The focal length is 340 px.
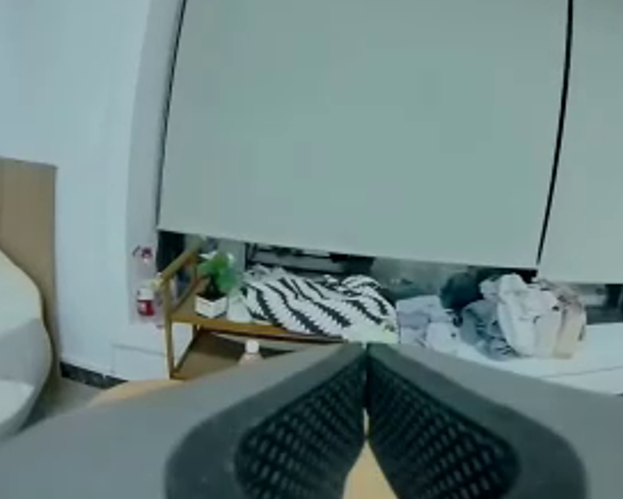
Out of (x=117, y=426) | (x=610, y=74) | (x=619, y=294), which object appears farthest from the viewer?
(x=619, y=294)

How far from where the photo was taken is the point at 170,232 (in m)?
1.554

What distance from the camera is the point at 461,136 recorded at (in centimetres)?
130.7

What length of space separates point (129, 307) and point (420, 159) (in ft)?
4.413

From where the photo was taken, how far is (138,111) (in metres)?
1.186

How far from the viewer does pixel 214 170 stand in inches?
55.26

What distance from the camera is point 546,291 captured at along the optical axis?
4.511 ft

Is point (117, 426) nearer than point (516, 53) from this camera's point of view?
Yes

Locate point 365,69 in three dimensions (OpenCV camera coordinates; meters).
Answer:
(0.203, -0.718, 1.247)

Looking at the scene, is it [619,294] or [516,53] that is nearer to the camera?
[516,53]

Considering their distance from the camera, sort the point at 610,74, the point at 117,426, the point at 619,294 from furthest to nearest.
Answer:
the point at 619,294
the point at 610,74
the point at 117,426

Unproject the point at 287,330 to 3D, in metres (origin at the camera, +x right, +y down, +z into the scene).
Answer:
(-0.070, 0.233, 1.008)

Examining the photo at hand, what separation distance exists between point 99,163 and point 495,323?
5.817 feet

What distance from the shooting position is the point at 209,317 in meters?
1.045

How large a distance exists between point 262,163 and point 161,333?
0.812 metres

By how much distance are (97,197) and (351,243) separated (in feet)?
3.380

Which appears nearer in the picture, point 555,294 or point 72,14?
point 72,14

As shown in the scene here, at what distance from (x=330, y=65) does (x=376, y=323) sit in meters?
0.992

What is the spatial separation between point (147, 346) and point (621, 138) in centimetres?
242.9

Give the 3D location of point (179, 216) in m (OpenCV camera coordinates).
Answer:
(-0.566, -0.130, 1.470)

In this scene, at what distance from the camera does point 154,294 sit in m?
1.404

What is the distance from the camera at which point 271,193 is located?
141.6 cm

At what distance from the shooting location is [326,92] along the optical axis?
1285 mm
